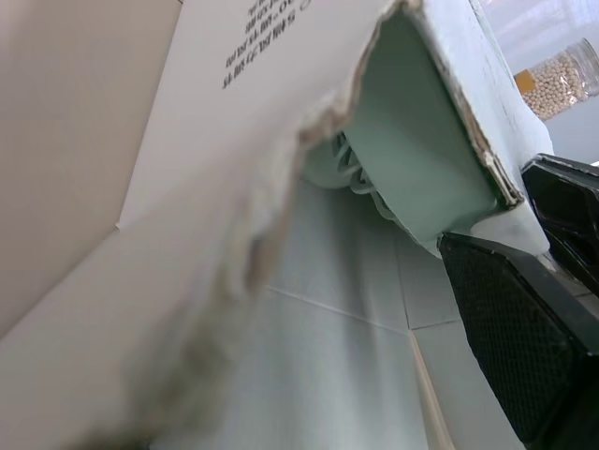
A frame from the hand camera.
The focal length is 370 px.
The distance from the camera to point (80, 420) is 2.6 inches.
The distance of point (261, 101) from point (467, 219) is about 2.4 inches.
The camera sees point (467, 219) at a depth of 3.8 inches.
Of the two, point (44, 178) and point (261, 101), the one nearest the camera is point (261, 101).
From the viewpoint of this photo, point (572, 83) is 14.1 inches away.
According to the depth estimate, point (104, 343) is 2.9 inches from the camera.
